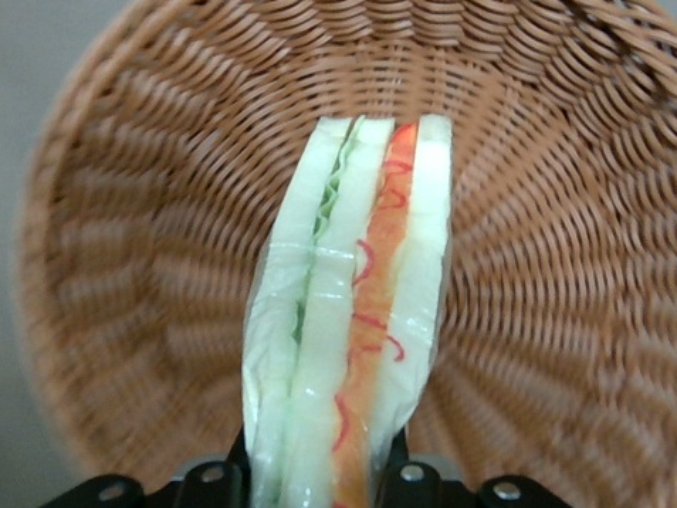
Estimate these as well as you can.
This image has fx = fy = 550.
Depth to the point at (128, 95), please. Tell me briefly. The camera is 21.6 cm from the point at (128, 95).
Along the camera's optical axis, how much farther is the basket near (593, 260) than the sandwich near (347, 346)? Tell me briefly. It's 9.5 cm farther away.
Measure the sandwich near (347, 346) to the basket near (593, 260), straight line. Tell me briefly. Approximately 14.7 cm.
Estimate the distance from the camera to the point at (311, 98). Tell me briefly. Roughly 23.6 cm.
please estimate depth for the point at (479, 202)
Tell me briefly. About 23.6 cm from the camera.
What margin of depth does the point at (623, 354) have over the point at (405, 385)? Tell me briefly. Depth difference is 10.2 cm.
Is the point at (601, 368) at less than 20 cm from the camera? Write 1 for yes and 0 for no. 0
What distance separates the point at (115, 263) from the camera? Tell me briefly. It's 25.1 cm away.
